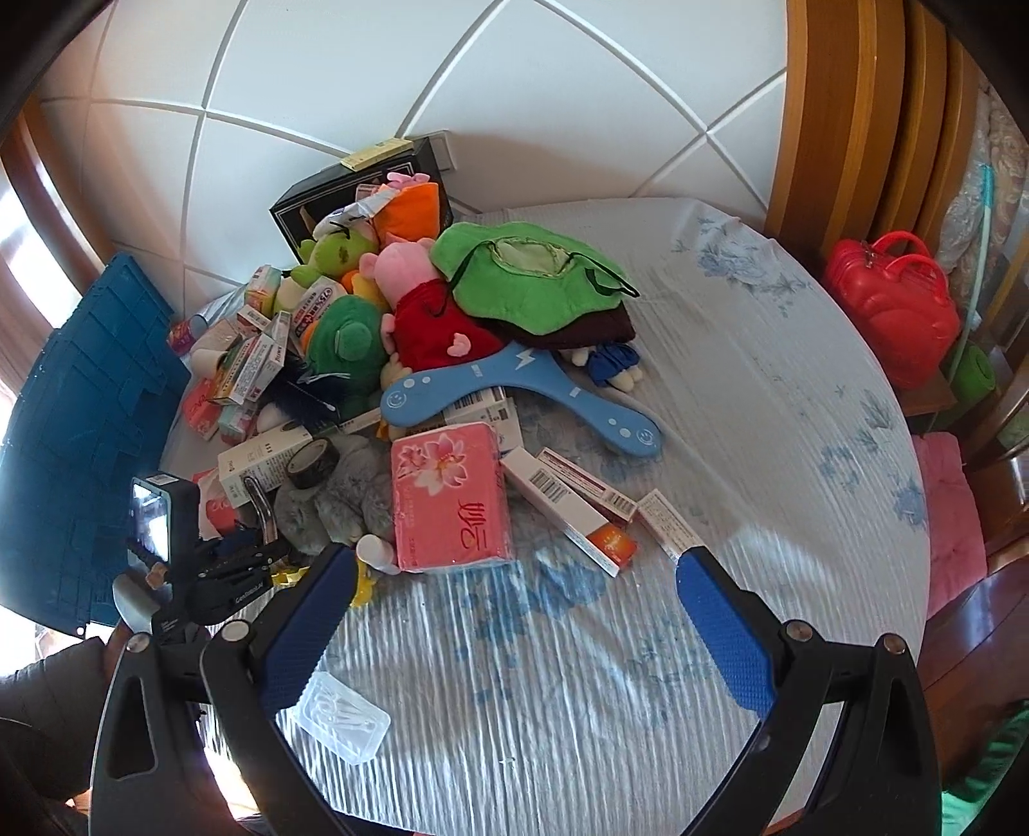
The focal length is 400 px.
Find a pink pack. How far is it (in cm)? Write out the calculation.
Position in the image: (451, 521)
Endpoints: (439, 429), (456, 567)
Size in the image = √((456 − 439)² + (567 − 429)²) = 139 px
Real size ≈ 11.5 cm
Depth = focal length × real size / size in the image = 400 × 11.5 / 139 = 33.1 cm
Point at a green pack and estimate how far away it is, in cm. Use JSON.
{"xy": [530, 277], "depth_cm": 39.2}
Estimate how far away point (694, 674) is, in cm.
25.5
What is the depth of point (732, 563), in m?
0.294
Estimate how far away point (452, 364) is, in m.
0.373
